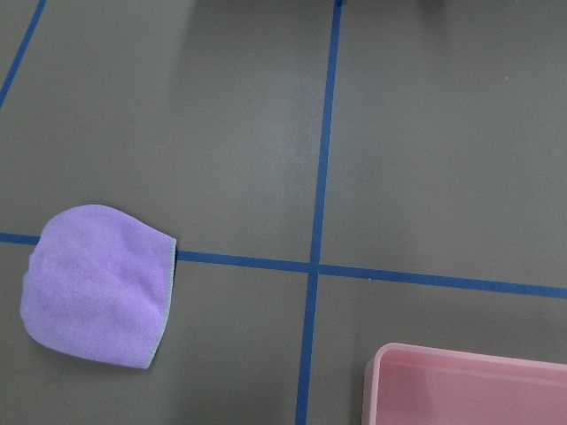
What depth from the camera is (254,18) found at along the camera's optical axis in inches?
21.06

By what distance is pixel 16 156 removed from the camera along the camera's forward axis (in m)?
0.473

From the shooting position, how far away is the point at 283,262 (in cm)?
42.1

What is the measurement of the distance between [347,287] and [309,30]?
331 millimetres

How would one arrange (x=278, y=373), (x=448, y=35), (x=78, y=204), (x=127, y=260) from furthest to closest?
(x=448, y=35) > (x=78, y=204) > (x=127, y=260) > (x=278, y=373)

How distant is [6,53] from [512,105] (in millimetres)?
632

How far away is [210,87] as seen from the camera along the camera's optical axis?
49.9 cm

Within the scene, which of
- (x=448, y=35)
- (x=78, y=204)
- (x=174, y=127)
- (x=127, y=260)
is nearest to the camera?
(x=127, y=260)

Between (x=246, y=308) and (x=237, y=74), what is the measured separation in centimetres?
28.3

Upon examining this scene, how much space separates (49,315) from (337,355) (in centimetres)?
26.6

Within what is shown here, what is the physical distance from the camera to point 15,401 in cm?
38.2

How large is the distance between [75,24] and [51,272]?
0.355 metres

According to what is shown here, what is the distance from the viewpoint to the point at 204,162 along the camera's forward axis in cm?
46.4

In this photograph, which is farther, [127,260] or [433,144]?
[433,144]

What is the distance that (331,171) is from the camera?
1.496ft

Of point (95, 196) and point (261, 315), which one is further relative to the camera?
point (95, 196)

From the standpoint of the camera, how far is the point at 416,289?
408mm

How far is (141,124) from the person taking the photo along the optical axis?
483 mm

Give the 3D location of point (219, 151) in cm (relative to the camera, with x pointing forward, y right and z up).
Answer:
(46.8, -7.5, 6.8)

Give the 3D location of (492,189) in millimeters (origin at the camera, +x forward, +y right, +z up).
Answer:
(444, 225, 24)

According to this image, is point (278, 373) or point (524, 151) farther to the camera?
point (524, 151)

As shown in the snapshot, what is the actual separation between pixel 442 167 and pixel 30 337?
462 millimetres

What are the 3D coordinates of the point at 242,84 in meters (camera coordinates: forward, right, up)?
(0.499, -0.052, 0.154)
